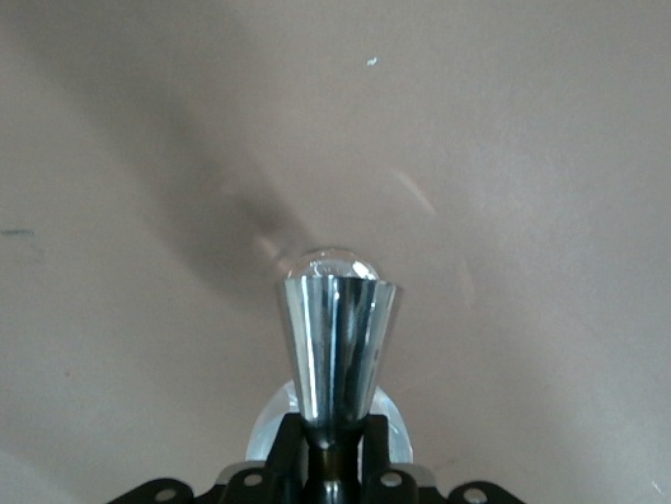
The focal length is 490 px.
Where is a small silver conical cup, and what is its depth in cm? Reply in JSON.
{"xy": [337, 316], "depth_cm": 13.9}
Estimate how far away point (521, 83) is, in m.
0.28
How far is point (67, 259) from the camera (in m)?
0.33
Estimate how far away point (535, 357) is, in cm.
39.1
